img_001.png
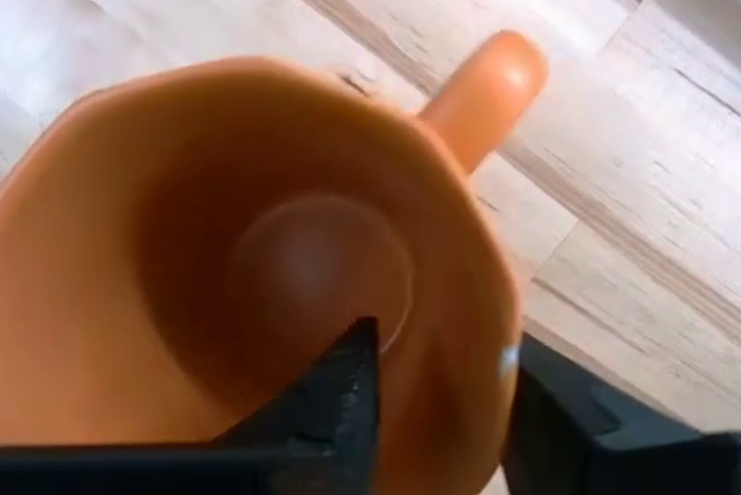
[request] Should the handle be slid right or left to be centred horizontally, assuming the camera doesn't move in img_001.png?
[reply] left
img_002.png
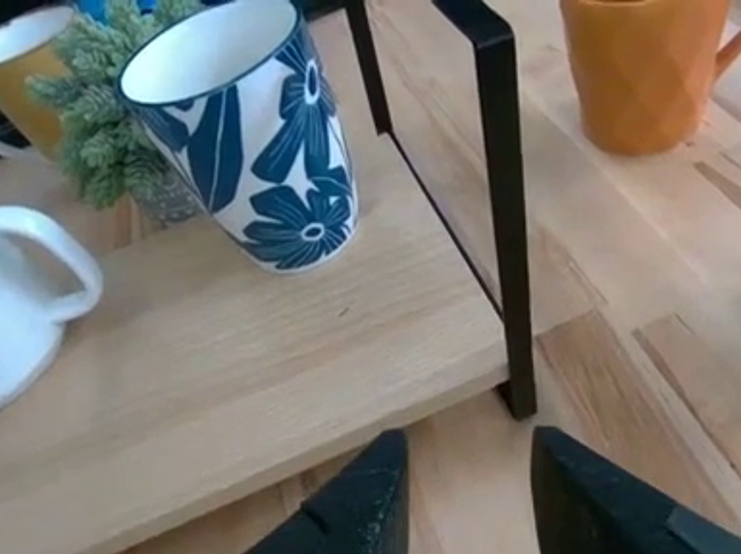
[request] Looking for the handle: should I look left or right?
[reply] left
